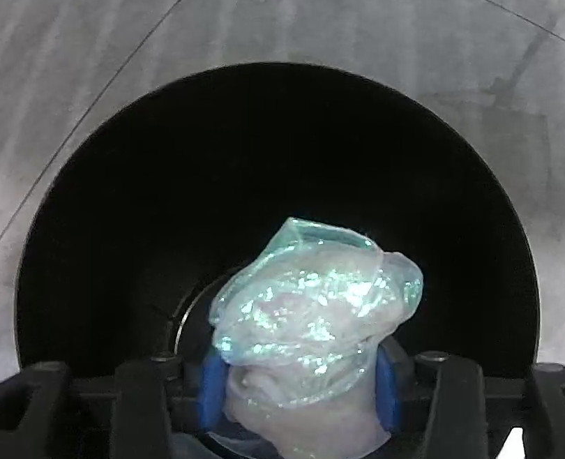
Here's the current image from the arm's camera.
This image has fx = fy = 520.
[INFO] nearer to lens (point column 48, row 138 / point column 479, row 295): point column 479, row 295
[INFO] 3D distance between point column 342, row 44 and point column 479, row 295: 42.5 cm
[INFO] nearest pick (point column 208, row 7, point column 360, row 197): point column 360, row 197
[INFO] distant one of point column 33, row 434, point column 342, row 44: point column 342, row 44
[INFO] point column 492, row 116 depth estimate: 55.2 cm
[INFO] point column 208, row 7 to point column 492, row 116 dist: 36.8 cm
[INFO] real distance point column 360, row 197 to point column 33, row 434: 27.2 cm
